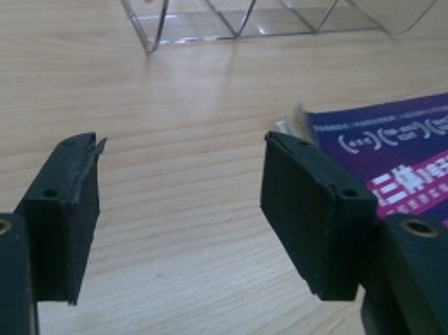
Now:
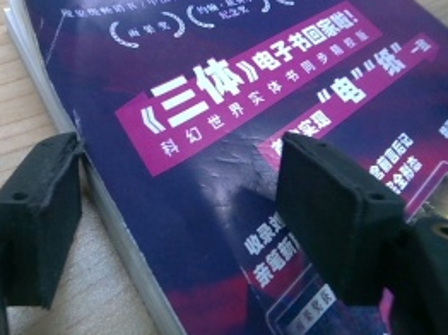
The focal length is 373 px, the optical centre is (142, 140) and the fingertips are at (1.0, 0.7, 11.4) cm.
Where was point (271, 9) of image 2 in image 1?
[430, 136]
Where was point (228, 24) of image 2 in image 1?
[406, 144]
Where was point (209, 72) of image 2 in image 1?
[402, 174]
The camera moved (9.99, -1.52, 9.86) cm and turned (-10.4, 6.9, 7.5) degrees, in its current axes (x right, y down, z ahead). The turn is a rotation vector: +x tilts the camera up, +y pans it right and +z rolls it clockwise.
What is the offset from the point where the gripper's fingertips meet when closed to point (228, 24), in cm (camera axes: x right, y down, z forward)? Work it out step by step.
Match in image 1: (406, 144)
Lens distortion: small
With the camera's turn undone = (406, 144) rotated by (10.4, -6.9, -7.5) degrees = (343, 48)
Disparity in x = 343 - 228 = 115 px
Pixels from centre = 343 - 142 = 201 px
Depth = (focal length · move right - pixels from centre · move ahead) / disparity = (373 · 9.99 - 201 · 9.86) / 115 = (3726.27 - 1981.86) / 115 = 1744.41 / 115 = 15.2 cm
Right of the camera = (x - centre x) · depth / focal length = (228 - 142) · 15.2 / 373 = 3.5 cm
Down from the camera = (y - centre y) · depth / focal length = (24 - 140) · 15.2 / 373 = -4.7 cm
Offset = (right, down, depth) - fingertips = (3.5, -4.7, 15.2) - (1.0, 0.7, 11.4) = (2.5, -5.4, 3.8) cm
Between the fingers? no
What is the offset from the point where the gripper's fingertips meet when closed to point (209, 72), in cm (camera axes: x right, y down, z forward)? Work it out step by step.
Match in image 1: (402, 174)
Lens distortion: small
With the camera's turn undone = (402, 174) rotated by (10.4, -6.9, -7.5) degrees = (340, 77)
Disparity in x = 340 - 209 = 131 px
Pixels from centre = 340 - 142 = 198 px
Depth = (focal length · move right - pixels from centre · move ahead) / disparity = (373 · 9.99 - 198 · 9.86) / 131 = (3726.27 - 1952.28) / 131 = 1773.99 / 131 = 13.5 cm
Right of the camera = (x - centre x) · depth / focal length = (209 - 142) · 13.5 / 373 = 2.4 cm
Down from the camera = (y - centre y) · depth / focal length = (72 - 140) · 13.5 / 373 = -2.5 cm
Offset = (right, down, depth) - fingertips = (2.4, -2.5, 13.5) - (1.0, 0.7, 11.4) = (1.4, -3.2, 2.1) cm
Between the fingers? no
